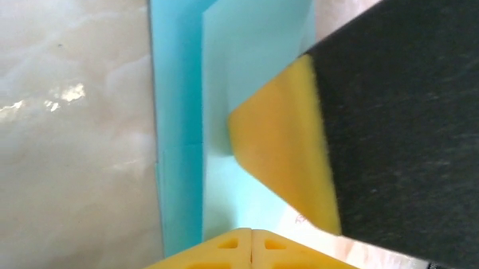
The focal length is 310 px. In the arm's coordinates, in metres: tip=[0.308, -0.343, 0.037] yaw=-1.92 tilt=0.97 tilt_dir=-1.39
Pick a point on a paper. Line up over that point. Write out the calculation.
Paper: at (182, 56)
Spot straight below the gripper: (204, 229)
Gap right in the image ≈ -0.011 m
Gap up in the image ≈ 0.057 m
Image right, in the arm's axes = (cos(yaw), sin(yaw)) = (cos(-1.92), sin(-1.92)) = (-0.342, -0.940)
Image up, in the arm's axes = (-sin(yaw), cos(yaw)) = (0.940, -0.342)
Move = gap right × image right + gap up × image up = -0.011 × (-0.342, -0.940) + 0.057 × (0.940, -0.342) = (0.057, -0.009) m
Target = tip + move = (0.308, -0.343) + (0.057, -0.009) = (0.365, -0.352) m
Distance to move = √(0.057² + (-0.009)²) = 0.058 m
Lined up to begin with (within 0.02 m)? 0.058 ≥ 0.02, so no
